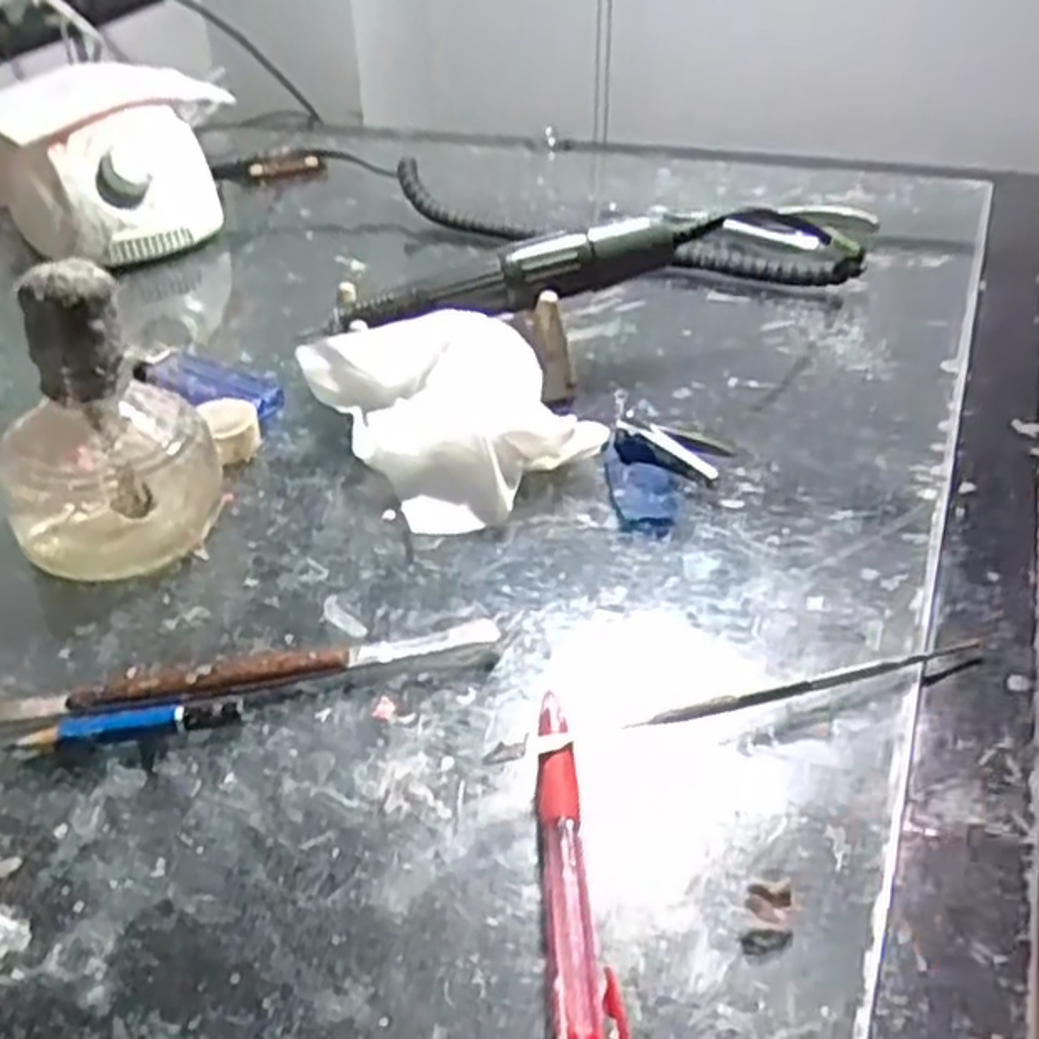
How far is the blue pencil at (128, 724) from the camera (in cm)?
29.7
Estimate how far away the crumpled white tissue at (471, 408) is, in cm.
39.5
